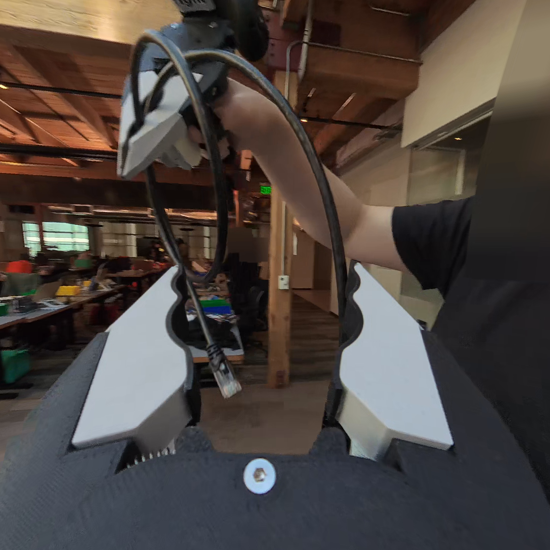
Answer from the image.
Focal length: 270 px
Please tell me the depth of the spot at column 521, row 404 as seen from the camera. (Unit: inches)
9.4 inches

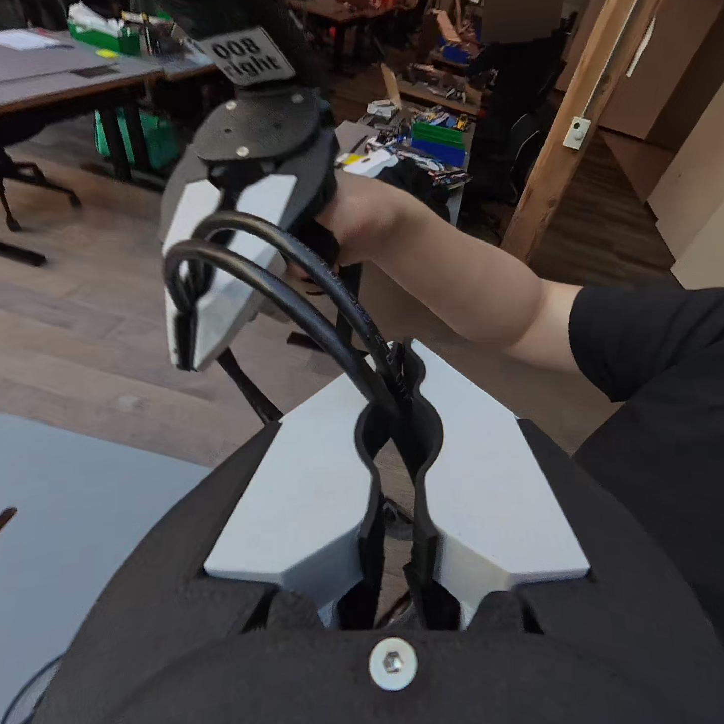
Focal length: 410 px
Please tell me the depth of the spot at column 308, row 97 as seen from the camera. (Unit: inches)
8.9 inches

